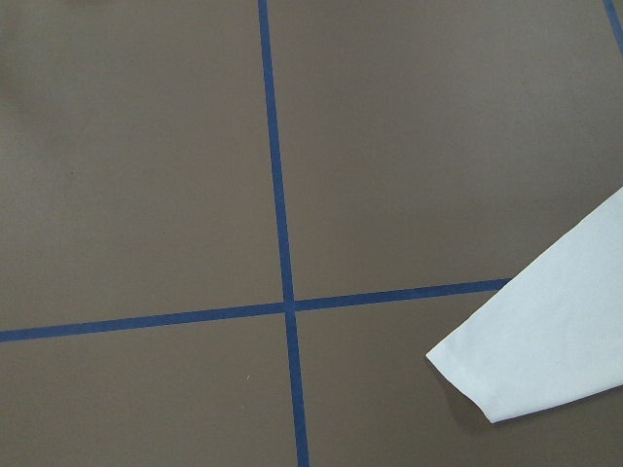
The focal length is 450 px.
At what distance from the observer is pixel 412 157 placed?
470 mm

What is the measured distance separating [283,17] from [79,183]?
0.29 m

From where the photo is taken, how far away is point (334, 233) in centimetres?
44.8

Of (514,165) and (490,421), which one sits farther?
(514,165)

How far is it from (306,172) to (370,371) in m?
0.20

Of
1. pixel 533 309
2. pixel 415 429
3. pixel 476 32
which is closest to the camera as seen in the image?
pixel 415 429

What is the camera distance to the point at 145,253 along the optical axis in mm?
442

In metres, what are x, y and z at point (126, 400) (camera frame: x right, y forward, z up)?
(-0.167, 0.406, -0.148)

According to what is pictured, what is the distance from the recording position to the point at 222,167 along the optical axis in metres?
0.47

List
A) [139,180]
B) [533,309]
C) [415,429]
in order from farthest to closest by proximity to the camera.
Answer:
[139,180] → [533,309] → [415,429]

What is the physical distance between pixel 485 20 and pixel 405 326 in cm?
35.9

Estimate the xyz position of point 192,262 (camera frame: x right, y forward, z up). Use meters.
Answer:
(-0.116, 0.440, -0.025)

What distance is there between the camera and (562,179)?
463 mm

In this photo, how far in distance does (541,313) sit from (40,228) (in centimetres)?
49.4

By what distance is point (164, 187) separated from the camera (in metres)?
0.46

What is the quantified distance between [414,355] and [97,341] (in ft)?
0.96

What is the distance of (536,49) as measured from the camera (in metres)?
0.50

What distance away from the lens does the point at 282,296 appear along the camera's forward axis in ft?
1.42

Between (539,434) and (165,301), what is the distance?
360 mm

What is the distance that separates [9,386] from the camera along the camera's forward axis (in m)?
0.41

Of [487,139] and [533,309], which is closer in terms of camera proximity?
[533,309]

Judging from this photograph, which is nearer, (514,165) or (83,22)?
(514,165)

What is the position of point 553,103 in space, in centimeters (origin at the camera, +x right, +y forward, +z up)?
(26.0, 48.6, 14.3)
